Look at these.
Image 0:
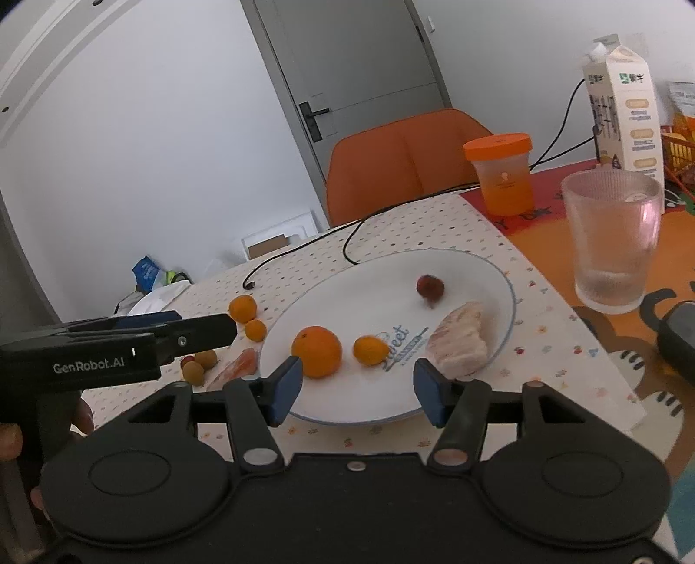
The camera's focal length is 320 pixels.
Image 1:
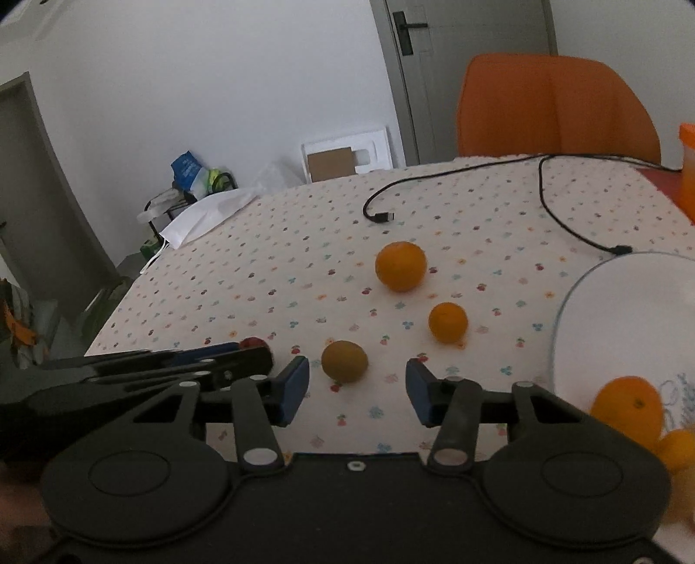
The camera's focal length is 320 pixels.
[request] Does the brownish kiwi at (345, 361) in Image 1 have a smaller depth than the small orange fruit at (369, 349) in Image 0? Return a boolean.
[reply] True
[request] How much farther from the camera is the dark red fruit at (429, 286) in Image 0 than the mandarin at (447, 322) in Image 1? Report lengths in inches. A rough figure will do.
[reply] 4 inches.
